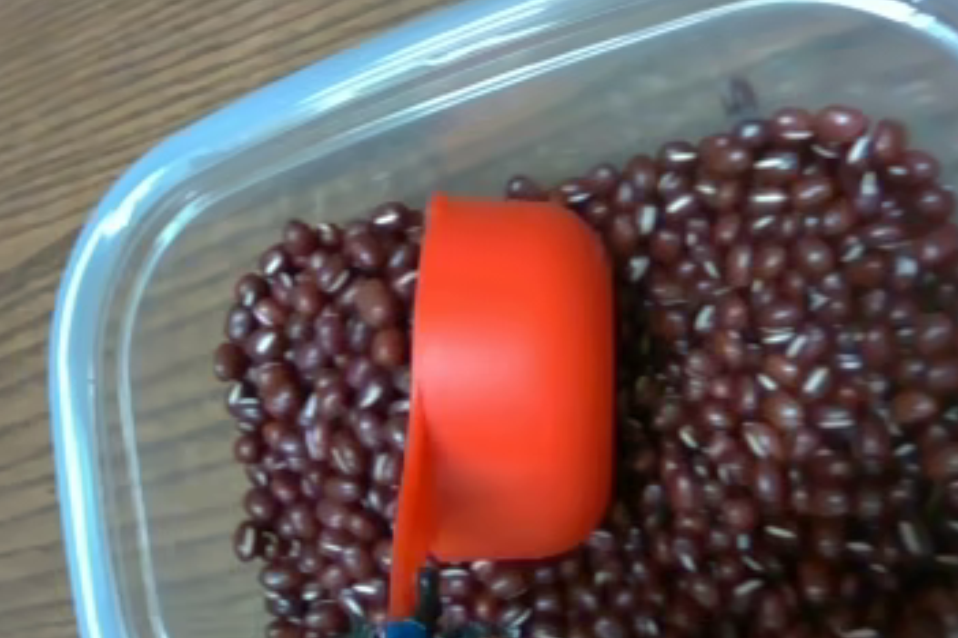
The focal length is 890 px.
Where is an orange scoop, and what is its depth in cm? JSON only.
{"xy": [506, 478], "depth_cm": 13.4}
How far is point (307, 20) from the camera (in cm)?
22.5
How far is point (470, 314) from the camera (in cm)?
13.4
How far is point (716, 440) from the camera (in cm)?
15.3
